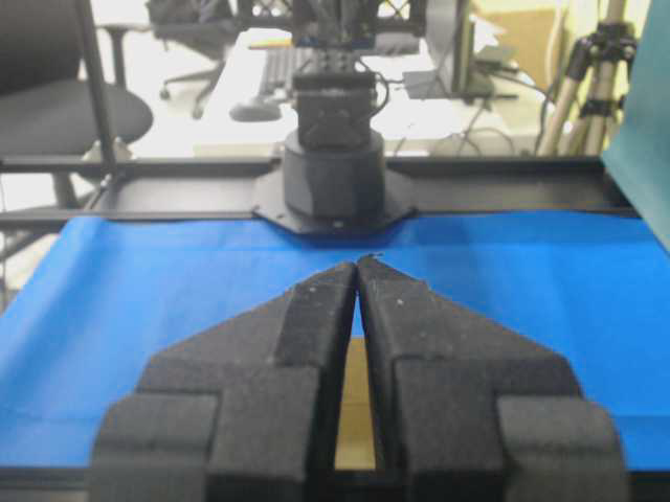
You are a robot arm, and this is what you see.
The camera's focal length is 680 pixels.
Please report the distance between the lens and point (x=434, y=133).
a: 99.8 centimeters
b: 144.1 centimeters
b
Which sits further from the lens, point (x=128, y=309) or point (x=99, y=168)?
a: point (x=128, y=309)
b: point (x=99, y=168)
b
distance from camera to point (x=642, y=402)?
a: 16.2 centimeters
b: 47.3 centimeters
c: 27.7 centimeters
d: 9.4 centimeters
b
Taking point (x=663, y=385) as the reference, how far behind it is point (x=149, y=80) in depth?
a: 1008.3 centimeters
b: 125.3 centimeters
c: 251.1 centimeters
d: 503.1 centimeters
c
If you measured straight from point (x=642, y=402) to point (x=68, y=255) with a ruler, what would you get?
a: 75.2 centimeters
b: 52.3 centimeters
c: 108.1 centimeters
b
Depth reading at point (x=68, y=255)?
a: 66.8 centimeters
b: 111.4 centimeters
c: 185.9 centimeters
a
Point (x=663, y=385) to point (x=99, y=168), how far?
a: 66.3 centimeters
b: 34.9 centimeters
a
